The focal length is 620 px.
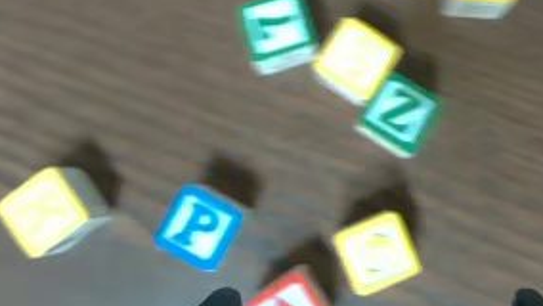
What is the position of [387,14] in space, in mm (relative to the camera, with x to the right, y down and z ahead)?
(61, -73, 317)

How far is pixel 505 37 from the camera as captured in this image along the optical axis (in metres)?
0.31

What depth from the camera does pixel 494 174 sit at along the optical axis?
30.5 cm

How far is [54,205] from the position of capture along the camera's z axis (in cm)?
29.9

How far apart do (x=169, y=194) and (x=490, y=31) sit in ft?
0.61

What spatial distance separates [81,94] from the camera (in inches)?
13.16

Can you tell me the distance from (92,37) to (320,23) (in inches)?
4.64

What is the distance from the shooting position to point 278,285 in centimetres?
28.5

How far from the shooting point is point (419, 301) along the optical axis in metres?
0.31

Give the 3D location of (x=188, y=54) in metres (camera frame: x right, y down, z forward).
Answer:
(-0.042, -0.051, 0.329)

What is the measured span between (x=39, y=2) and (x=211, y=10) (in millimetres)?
90

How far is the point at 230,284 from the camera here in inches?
12.53

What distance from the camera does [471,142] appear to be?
30.8cm

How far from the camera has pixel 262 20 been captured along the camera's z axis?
0.29 metres

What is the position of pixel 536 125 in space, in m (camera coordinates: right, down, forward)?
(0.136, -0.014, 0.304)

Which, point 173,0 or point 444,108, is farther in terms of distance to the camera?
point 173,0

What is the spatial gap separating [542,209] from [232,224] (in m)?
0.15

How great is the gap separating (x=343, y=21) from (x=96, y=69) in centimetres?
12.9

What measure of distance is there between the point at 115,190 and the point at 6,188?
5.4cm
